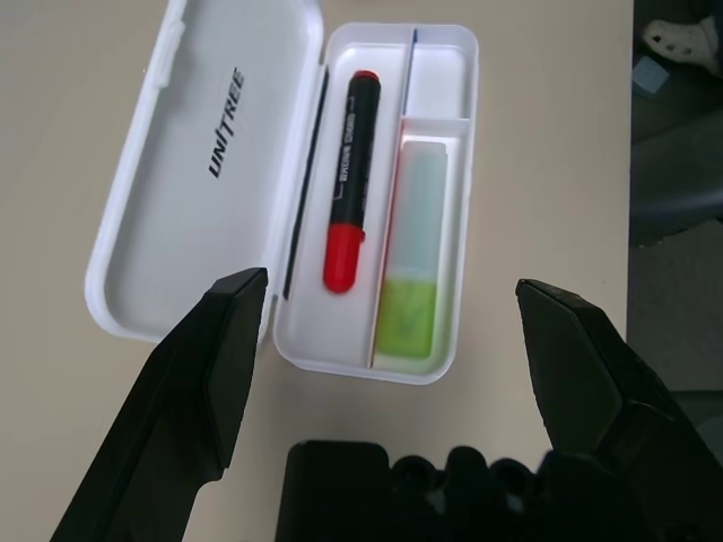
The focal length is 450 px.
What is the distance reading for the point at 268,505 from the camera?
0.198 m

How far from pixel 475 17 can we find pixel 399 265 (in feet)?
0.543

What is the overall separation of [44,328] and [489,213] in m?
0.243

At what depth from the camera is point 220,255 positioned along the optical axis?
195 mm

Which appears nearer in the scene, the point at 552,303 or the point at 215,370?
the point at 215,370

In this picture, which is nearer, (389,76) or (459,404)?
(459,404)

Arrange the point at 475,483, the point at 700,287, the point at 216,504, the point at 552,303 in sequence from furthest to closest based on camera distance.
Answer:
the point at 700,287 → the point at 216,504 → the point at 552,303 → the point at 475,483

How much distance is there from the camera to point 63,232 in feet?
0.831

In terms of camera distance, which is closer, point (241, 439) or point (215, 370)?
point (215, 370)

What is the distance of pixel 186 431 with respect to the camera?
79mm

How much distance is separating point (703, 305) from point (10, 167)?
1107 millimetres

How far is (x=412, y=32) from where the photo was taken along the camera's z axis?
25.4 centimetres

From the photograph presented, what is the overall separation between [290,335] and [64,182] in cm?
17.2

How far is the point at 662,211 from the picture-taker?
387mm

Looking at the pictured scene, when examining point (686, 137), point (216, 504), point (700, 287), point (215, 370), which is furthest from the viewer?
point (700, 287)

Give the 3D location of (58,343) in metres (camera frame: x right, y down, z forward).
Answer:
(-0.160, 0.038, 0.233)

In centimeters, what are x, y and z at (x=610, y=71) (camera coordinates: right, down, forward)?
(13.8, -11.1, 24.4)

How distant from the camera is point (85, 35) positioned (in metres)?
0.300

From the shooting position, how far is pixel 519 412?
0.198 meters

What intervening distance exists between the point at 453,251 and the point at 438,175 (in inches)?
1.66

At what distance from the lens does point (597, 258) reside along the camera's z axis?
8.50 inches

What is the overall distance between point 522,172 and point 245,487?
20.6cm

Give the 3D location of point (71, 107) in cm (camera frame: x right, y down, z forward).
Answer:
(-18.4, -10.5, 28.1)
